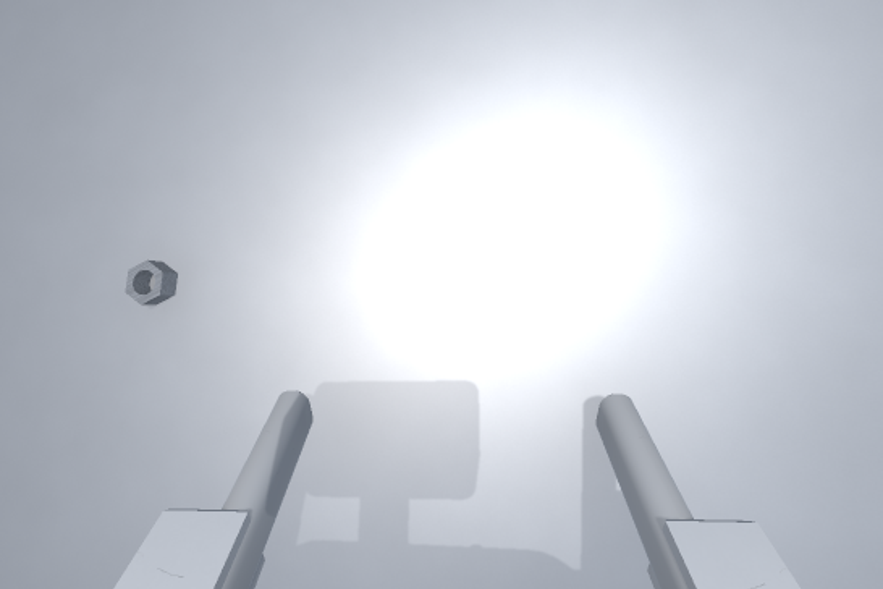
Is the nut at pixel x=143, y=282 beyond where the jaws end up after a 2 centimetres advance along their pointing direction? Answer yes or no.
Yes
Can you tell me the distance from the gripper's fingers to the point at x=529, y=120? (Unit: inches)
Around 4.4 inches
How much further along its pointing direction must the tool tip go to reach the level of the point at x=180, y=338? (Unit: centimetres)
Around 3.3 centimetres
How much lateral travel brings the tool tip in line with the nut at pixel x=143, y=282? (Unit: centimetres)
13.2 centimetres left
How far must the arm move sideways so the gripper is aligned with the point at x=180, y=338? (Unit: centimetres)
11.5 centimetres left
